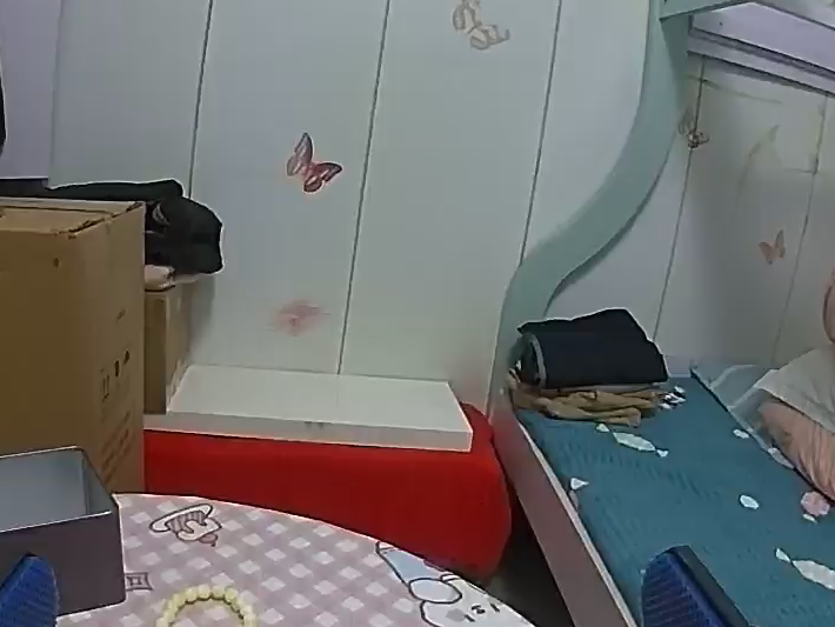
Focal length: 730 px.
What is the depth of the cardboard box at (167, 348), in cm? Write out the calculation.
True size: about 25.6 cm
Opposite edges: (166, 410), (168, 287)
Size in the image = sqrt((168 - 166)^2 + (410 - 287)^2) = 123 px
Depth = focal length * true size / size in the image = 730 * 25.6 / 123 = 151.9 cm
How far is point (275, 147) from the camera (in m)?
1.604
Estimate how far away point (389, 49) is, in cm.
154.5
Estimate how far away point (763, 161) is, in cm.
163.3
